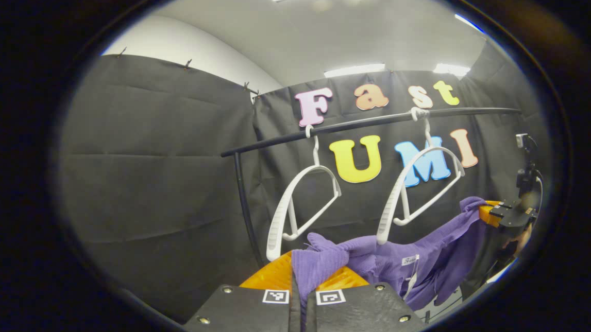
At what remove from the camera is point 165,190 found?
55.7cm

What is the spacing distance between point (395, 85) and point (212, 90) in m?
1.35

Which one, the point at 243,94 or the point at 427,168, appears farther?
the point at 243,94

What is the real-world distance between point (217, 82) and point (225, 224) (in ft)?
3.70

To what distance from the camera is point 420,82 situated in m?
0.85

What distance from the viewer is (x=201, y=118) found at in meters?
0.84

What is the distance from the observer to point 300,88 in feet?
3.87

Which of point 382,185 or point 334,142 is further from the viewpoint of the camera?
point 334,142

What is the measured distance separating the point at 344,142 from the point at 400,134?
1.271ft

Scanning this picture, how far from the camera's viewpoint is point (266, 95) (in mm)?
1270

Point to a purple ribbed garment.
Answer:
(422, 250)

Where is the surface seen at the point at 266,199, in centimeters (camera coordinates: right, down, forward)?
(-18.6, 24.0, 101.1)

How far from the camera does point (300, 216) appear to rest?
3.107ft

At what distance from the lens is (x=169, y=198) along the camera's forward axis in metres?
0.56

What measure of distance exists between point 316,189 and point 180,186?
2.486 feet

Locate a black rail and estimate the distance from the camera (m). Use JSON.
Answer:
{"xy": [372, 122], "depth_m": 0.299}

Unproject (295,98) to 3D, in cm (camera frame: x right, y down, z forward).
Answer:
(-0.3, -59.6, 117.5)

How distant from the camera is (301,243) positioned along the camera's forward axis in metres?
0.89

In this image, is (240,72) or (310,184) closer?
(310,184)
